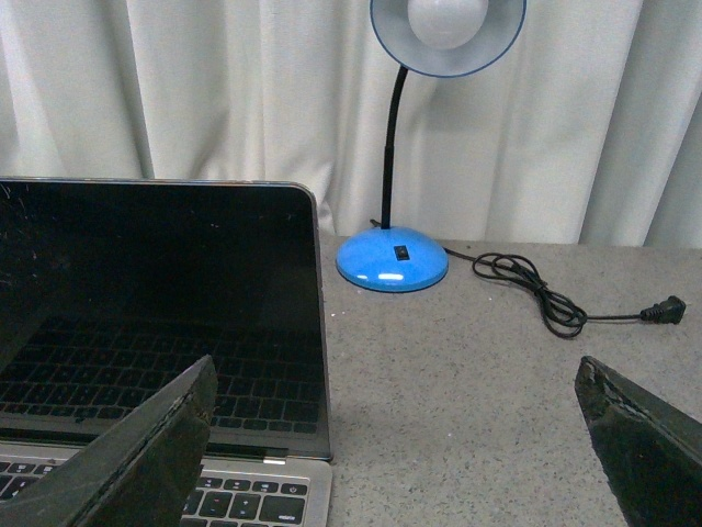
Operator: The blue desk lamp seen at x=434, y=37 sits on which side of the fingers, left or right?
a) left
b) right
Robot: b
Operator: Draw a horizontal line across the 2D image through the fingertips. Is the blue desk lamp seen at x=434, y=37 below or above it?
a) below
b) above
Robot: b
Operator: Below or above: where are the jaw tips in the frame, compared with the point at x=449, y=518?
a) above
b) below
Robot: a
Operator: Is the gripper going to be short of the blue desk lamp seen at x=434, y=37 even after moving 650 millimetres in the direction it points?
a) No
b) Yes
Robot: a
